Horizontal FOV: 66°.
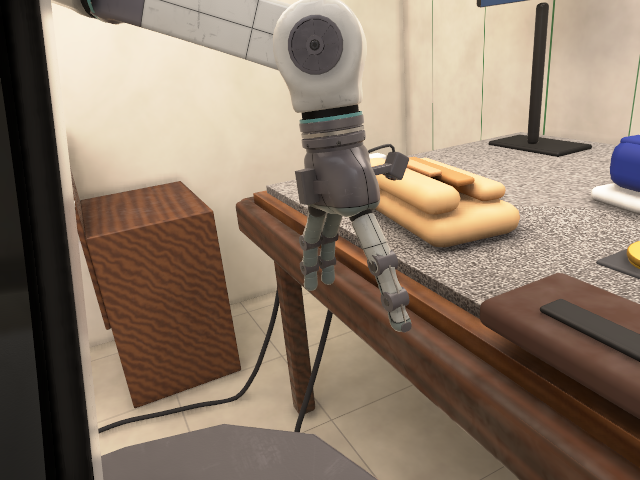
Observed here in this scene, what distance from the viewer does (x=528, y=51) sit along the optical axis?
1.683 metres

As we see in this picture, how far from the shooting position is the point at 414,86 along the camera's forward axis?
2.277m

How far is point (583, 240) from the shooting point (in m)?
0.807

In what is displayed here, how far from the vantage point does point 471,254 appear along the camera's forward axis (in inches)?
31.28

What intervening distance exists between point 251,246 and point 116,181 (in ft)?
2.086

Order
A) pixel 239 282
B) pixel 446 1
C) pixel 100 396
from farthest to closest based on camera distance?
pixel 239 282, pixel 446 1, pixel 100 396

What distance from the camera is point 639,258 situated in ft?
2.244

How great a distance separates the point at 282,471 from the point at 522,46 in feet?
5.983

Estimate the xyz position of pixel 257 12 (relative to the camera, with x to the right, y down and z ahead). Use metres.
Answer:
(-0.061, -0.220, 0.474)

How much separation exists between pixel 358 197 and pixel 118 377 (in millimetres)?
1692

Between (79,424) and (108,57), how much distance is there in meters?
1.983

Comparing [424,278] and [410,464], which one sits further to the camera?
[410,464]

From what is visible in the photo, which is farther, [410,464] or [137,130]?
[137,130]

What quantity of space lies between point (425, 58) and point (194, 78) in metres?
1.004

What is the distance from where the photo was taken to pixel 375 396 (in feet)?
5.246

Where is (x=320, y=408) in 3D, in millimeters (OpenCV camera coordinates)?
(2, 540, 1569)

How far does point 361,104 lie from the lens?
2.266 metres

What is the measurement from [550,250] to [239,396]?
3.864 ft

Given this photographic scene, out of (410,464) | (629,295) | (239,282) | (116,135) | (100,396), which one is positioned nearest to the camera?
(629,295)

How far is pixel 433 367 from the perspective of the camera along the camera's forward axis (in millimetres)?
635

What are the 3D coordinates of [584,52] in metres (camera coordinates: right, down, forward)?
(0.814, -0.577, 1.506)

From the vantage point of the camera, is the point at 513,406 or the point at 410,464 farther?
the point at 410,464

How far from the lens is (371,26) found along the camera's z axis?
2.174 meters
